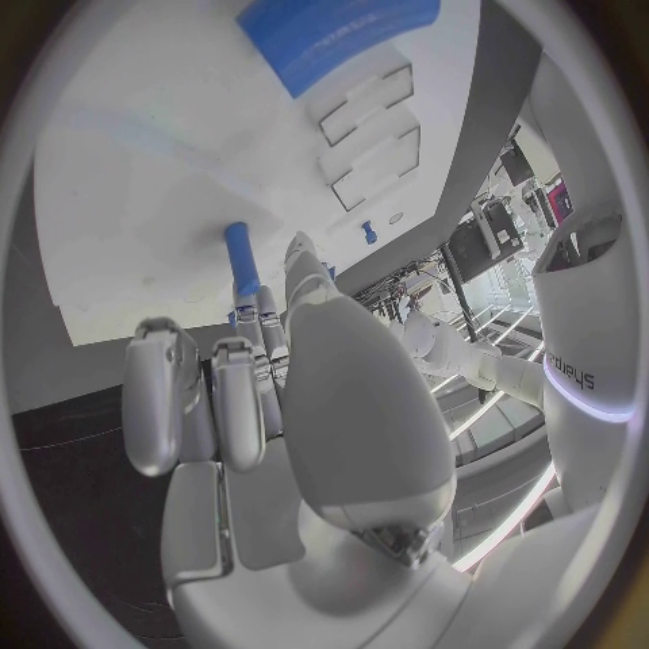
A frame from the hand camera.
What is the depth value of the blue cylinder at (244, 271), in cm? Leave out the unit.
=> 10.6
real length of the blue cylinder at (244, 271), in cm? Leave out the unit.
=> 4.3
